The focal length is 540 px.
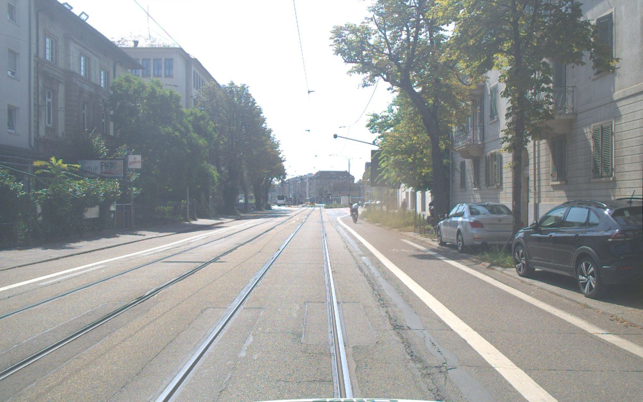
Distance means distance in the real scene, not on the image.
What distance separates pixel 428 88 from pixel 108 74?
3109cm

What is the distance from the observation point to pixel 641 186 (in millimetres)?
15920

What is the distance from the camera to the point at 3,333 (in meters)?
6.30

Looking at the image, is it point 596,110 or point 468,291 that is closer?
point 468,291

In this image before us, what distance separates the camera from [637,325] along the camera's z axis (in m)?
7.01

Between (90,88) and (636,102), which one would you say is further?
(90,88)

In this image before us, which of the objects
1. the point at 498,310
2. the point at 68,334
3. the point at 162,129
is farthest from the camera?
the point at 162,129

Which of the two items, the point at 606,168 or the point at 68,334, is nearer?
the point at 68,334

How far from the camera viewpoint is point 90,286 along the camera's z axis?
32.9ft

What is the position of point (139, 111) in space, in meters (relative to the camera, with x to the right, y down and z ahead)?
(-13.22, -5.79, 38.24)

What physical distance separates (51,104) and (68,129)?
1958 millimetres

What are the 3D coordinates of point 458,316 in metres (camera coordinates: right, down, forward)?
(1.80, 1.54, 7.40)

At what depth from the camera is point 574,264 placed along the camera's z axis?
931 centimetres

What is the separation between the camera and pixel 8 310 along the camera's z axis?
25.4 ft

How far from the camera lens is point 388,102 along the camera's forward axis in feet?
141

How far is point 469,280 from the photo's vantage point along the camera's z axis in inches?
427

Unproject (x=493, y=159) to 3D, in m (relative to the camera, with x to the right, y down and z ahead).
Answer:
(8.97, -1.97, 29.03)

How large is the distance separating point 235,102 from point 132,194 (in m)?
35.6

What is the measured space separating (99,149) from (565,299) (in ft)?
92.2

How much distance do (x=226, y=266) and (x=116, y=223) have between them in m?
17.8

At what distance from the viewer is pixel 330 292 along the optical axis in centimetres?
928

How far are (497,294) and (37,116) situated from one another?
31039mm

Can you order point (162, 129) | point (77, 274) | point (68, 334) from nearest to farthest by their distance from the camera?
point (68, 334) → point (77, 274) → point (162, 129)
